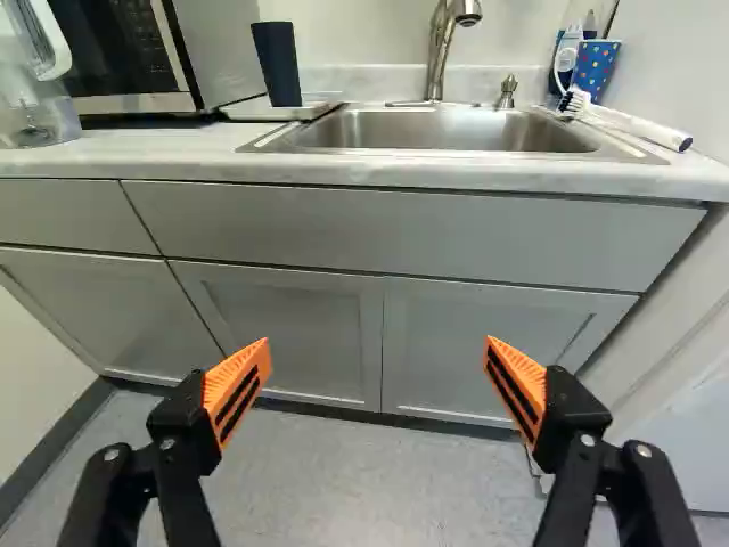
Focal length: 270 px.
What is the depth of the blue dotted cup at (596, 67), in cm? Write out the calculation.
True span ≈ 9.0 cm
Opposite edges: (576, 61), (612, 73)
Span in pixels = √((612 − 576)² + (73 − 61)²) = 38 px
Depth = focal length × true span ÷ span in pixels = 270 × 9.0 ÷ 38 = 63.9 cm
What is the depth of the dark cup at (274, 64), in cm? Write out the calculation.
True span ≈ 7.8 cm
Opposite edges: (261, 66), (296, 62)
Span in pixels = √((296 − 261)² + (66 − 62)²) = 35 px
Depth = focal length × true span ÷ span in pixels = 270 × 7.8 ÷ 35 = 60.2 cm
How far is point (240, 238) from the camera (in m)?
0.50
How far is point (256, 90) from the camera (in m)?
0.71
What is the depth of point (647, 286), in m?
0.45
